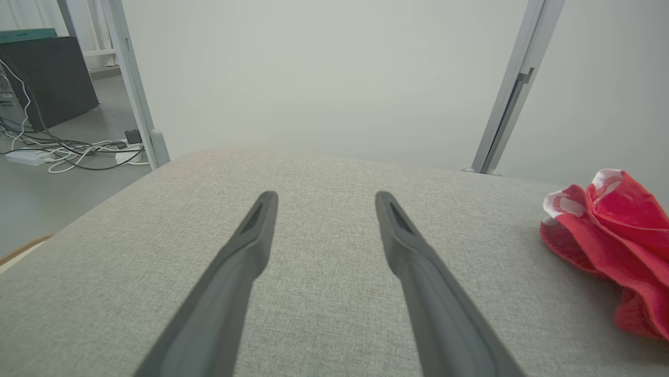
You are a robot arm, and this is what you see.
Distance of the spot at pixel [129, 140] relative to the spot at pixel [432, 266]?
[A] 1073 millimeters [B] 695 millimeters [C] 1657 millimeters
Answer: C
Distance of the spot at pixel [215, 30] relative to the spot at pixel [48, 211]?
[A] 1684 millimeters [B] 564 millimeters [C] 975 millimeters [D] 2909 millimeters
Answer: C
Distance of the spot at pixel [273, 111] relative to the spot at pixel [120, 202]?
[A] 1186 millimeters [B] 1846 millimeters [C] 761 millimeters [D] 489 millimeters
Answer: D
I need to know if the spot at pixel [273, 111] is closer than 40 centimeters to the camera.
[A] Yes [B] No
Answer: B
